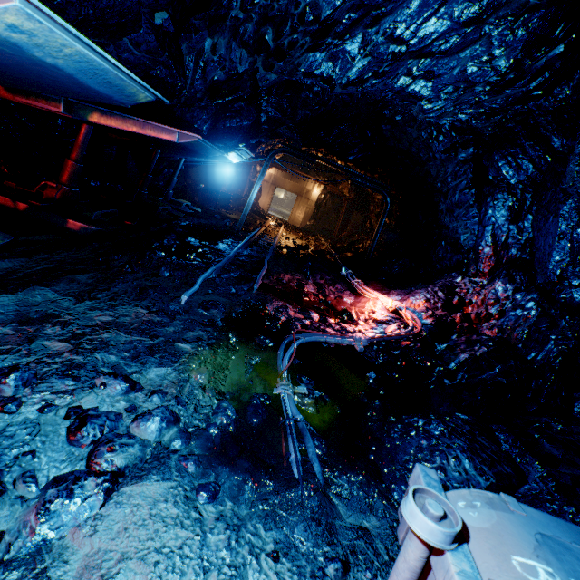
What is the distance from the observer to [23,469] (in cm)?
159

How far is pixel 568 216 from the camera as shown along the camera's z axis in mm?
3998

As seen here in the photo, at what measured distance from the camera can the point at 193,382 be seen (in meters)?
2.71

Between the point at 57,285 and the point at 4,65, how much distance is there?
197cm

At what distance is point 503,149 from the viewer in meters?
5.35

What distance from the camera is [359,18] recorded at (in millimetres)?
2801

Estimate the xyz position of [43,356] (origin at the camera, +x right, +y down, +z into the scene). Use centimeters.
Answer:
(-194, 52, 228)

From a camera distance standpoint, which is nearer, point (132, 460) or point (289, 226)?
point (132, 460)

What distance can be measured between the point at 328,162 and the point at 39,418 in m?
10.9

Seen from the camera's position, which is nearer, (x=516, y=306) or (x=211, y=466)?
(x=211, y=466)

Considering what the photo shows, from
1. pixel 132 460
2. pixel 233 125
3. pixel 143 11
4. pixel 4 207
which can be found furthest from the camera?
pixel 233 125

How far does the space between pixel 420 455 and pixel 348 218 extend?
21226 millimetres

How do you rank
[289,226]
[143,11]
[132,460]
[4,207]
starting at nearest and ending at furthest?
1. [132,460]
2. [143,11]
3. [4,207]
4. [289,226]

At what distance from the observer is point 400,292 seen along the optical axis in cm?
742

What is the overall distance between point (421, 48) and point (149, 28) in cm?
261

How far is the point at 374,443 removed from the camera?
2.84 m

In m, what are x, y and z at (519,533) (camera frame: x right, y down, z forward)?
(1.21, 1.28, 1.53)

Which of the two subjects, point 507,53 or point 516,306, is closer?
point 507,53

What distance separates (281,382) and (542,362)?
3448 millimetres

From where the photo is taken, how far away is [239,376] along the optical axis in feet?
10.3

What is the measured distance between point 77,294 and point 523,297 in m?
6.28

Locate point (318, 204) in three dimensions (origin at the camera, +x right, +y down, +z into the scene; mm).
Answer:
(2230, -6691, 22656)

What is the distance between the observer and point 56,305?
9.58 feet
